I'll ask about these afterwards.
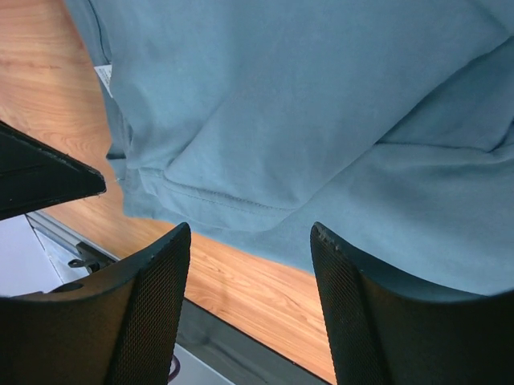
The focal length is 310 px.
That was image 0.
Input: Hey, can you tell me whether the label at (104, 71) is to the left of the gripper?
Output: Yep.
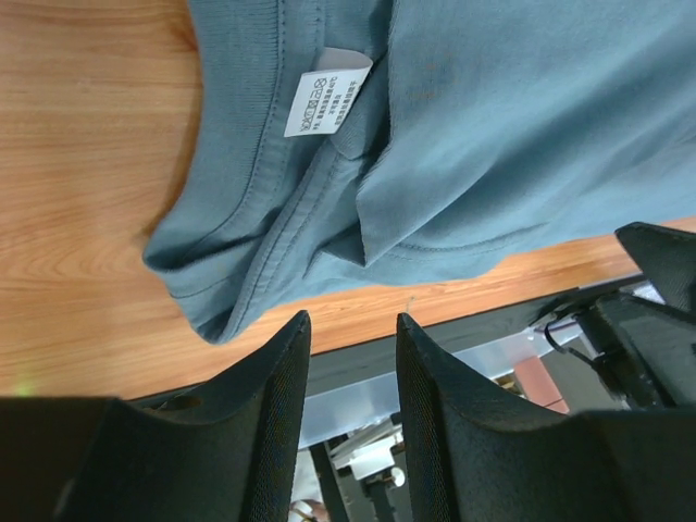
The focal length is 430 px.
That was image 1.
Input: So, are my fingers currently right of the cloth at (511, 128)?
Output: Nope.
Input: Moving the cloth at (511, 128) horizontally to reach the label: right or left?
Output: Left.
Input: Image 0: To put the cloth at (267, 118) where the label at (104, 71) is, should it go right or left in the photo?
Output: Left.
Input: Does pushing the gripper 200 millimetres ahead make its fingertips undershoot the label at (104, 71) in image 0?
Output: Nope.
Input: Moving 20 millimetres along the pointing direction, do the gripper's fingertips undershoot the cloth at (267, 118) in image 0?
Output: Yep.
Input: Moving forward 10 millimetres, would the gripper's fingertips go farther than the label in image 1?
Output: Nope.
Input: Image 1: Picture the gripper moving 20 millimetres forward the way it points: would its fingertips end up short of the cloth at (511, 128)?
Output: Yep.
